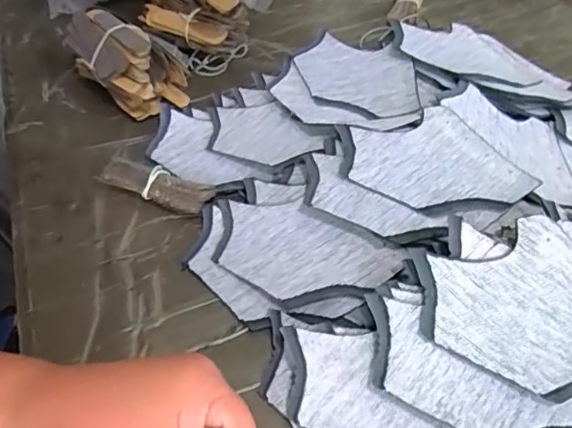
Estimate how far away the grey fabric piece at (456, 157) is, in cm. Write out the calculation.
Opposite edges: (351, 179), (519, 168)
Real size ≈ 12.7 cm
Size in pixels = sqrt((519 - 351)^2 + (179 - 168)^2) = 168 px
Focal length ≈ 530 px
Depth = focal length * real size / size in pixels = 530 * 12.7 / 168 = 40.1 cm
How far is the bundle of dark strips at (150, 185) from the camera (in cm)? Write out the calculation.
Opposite edges: (105, 165), (204, 204)
Real size ≈ 8.6 cm
Size in pixels = sqrt((204 - 105)^2 + (204 - 165)^2) = 106 px
Depth = focal length * real size / size in pixels = 530 * 8.6 / 106 = 43.0 cm
